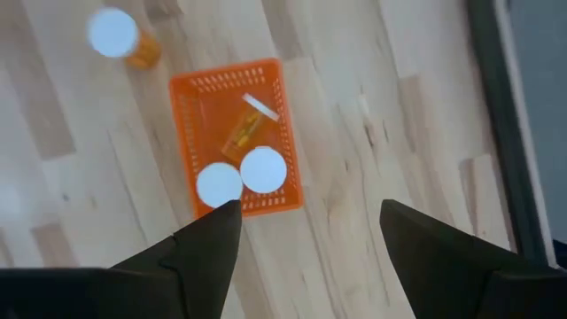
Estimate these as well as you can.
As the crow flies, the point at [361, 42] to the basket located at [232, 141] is 191 mm.
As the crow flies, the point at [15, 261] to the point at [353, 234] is 424 mm.
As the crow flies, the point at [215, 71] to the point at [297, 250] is 230 mm.
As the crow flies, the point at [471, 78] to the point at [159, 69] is 371 mm.
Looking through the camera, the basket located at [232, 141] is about 341 mm away.
